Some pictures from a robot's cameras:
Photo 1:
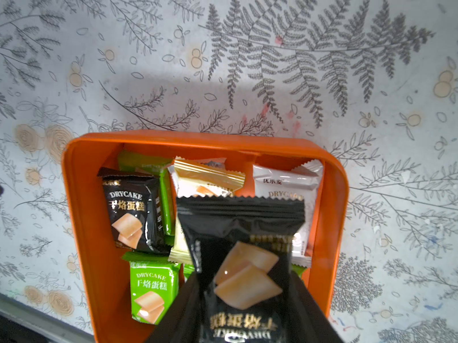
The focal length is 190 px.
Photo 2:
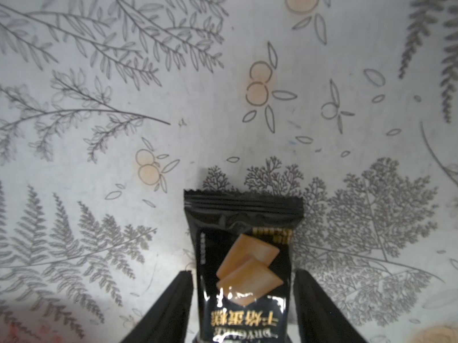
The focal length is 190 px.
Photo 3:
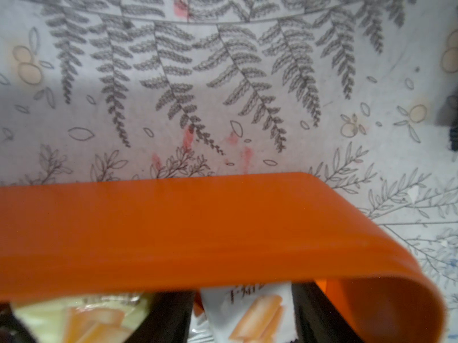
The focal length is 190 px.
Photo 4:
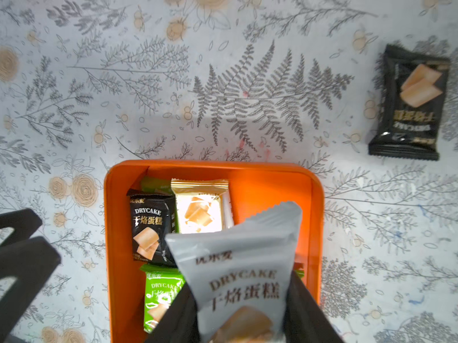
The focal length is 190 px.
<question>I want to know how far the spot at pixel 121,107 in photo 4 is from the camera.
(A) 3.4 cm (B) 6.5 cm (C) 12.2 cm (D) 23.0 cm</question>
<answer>D</answer>
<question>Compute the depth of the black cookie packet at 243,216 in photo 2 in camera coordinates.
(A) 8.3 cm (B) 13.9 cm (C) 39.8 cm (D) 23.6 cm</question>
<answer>A</answer>
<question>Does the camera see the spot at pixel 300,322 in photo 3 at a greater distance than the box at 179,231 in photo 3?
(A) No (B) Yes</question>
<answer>B</answer>
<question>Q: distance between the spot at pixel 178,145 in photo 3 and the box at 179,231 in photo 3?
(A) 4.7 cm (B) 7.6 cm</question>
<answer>A</answer>
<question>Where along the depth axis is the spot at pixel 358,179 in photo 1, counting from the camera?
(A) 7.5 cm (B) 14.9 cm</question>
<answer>B</answer>
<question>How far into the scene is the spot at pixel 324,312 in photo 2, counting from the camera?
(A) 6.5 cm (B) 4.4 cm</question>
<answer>A</answer>
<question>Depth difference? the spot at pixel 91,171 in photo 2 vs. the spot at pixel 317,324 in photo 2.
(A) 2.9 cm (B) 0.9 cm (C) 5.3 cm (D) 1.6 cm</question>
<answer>A</answer>
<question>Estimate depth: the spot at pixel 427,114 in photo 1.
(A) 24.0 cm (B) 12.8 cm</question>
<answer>B</answer>
